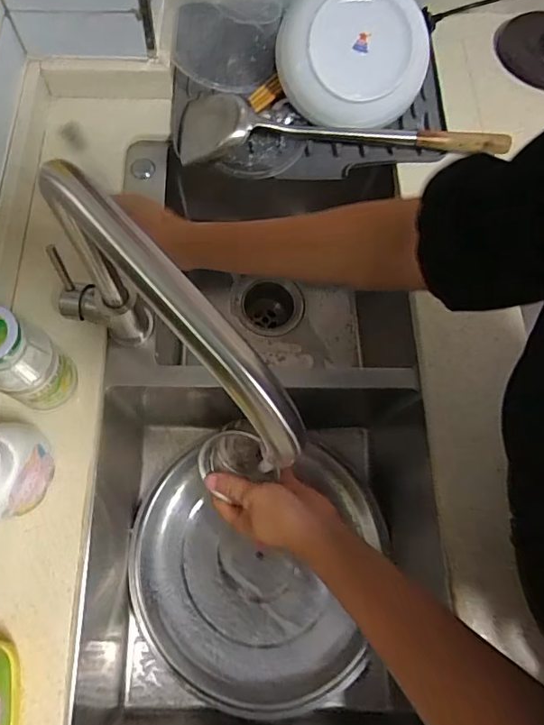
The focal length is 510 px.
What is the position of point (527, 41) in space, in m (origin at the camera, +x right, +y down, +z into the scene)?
(0.365, -0.465, 0.717)

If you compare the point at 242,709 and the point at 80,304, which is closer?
the point at 80,304

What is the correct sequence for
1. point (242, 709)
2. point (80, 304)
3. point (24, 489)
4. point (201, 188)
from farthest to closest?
point (201, 188) → point (242, 709) → point (80, 304) → point (24, 489)

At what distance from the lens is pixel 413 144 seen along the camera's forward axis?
647mm

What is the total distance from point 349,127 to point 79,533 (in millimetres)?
566

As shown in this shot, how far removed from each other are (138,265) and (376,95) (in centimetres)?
49.7

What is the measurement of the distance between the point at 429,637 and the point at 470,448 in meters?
0.234

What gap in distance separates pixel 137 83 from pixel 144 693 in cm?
77.4

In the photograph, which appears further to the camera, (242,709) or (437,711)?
(242,709)

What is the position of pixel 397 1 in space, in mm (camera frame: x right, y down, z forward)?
(152, -441, 589)

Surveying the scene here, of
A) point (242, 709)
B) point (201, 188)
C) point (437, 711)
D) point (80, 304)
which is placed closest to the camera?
point (437, 711)

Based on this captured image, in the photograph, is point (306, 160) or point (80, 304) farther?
point (306, 160)

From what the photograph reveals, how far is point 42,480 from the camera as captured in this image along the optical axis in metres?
0.481

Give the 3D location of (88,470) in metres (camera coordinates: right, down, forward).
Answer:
(-0.192, 0.109, 0.530)

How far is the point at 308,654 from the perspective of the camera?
65.1 centimetres

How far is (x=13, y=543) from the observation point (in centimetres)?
49.9

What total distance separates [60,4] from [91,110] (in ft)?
0.435

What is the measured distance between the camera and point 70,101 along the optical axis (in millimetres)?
633

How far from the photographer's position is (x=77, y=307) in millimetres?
531

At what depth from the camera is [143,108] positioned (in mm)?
646

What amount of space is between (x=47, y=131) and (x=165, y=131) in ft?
0.507

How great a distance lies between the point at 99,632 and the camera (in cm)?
66.6

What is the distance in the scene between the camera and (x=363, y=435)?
2.532 feet
